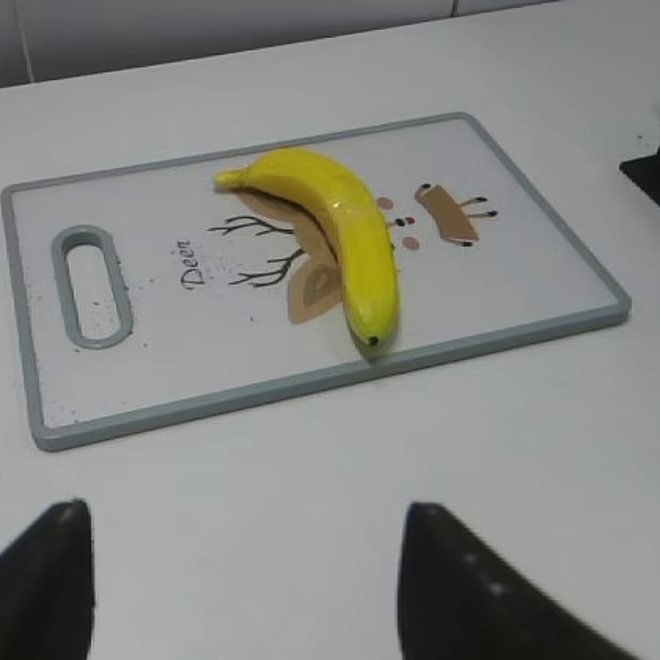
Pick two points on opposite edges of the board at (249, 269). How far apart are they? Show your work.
Physical size ≈ 36.2 cm
Opposite edges: (18, 322), (545, 202)
Apparent size = sqrt((545 - 18)^2 + (322 - 202)^2) = 540 px
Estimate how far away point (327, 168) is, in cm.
50.7
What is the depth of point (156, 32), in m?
0.670
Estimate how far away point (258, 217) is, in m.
0.526
